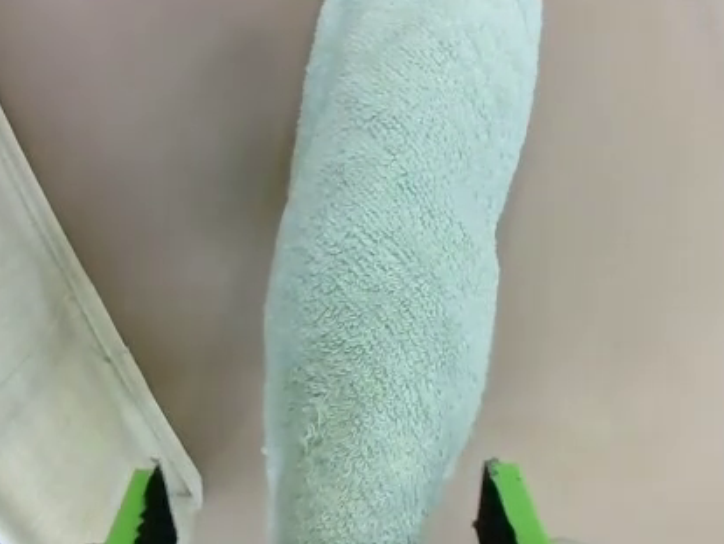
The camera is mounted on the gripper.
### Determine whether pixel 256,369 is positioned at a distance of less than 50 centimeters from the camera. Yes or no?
Yes

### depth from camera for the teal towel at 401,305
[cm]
14.5 centimeters

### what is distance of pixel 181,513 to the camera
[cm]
30.4 centimeters

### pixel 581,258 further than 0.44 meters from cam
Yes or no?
No

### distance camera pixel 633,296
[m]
0.306 meters

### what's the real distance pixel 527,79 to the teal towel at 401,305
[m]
0.113 meters

